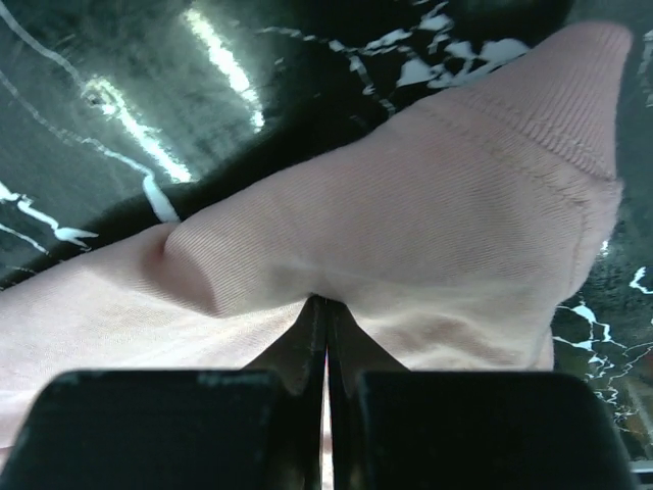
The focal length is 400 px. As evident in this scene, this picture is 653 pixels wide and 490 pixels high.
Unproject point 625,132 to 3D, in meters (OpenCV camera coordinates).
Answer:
(0.071, -0.028, 0.095)

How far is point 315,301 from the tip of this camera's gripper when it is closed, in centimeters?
1.6

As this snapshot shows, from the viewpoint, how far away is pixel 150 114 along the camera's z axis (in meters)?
0.09

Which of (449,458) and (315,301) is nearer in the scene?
(449,458)

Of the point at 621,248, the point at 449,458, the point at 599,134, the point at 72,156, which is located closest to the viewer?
the point at 449,458

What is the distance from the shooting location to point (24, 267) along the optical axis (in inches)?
5.63

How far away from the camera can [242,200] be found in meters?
0.11

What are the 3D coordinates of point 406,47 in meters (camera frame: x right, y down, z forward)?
(0.016, -0.042, 0.082)

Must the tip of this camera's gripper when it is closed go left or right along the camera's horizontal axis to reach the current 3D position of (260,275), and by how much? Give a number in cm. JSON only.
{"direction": "left", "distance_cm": 1.9}

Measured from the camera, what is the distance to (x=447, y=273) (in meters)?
0.10

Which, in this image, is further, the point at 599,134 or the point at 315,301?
the point at 315,301

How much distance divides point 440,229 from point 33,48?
9.7cm

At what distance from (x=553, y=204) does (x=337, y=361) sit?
0.06 metres

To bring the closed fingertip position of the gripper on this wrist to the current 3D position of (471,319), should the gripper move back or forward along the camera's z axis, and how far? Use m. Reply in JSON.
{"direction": "back", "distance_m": 0.022}

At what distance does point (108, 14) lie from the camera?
3.05 inches

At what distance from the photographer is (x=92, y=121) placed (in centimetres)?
9.6

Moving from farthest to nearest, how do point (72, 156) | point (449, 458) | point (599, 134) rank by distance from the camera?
point (72, 156)
point (599, 134)
point (449, 458)

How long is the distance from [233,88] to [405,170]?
0.142 feet

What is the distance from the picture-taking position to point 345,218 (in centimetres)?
10.2

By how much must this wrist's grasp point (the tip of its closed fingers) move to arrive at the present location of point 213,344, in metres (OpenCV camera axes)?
(-0.045, 0.019, 0.010)

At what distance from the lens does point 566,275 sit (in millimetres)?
95

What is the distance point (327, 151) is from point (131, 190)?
0.189 ft

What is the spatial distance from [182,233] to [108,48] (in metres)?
0.05

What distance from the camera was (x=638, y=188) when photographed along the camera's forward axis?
10.9 cm

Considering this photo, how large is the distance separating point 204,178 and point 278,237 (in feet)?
0.09

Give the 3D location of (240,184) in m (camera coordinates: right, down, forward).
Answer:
(-0.025, -0.018, 0.112)

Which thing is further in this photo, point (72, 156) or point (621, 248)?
point (621, 248)
